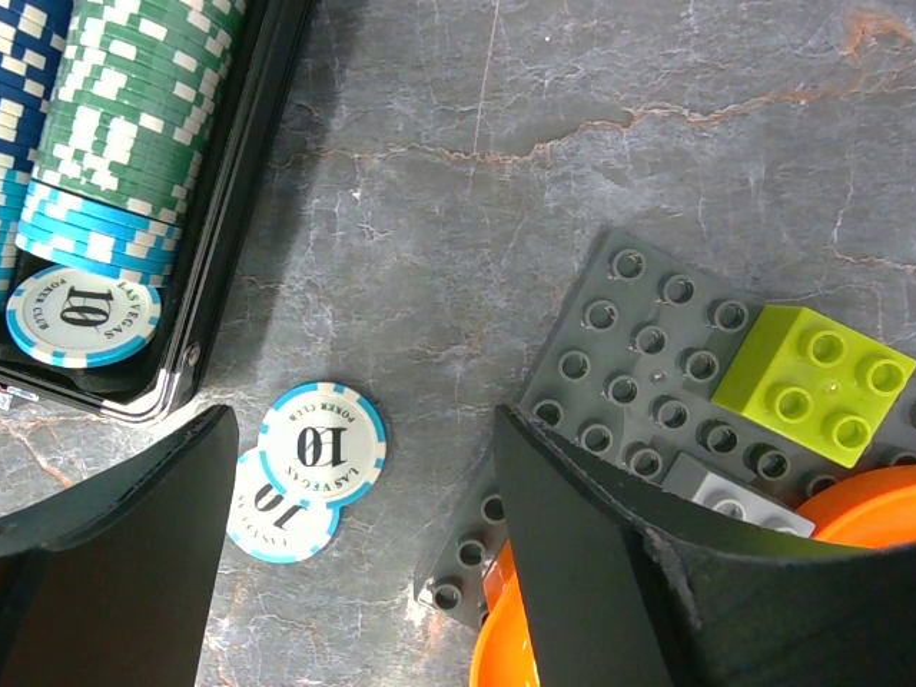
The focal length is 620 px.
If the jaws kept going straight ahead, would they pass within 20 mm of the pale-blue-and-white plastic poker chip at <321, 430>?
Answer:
No
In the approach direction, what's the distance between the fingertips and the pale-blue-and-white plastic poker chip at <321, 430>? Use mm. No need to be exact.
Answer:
20 mm
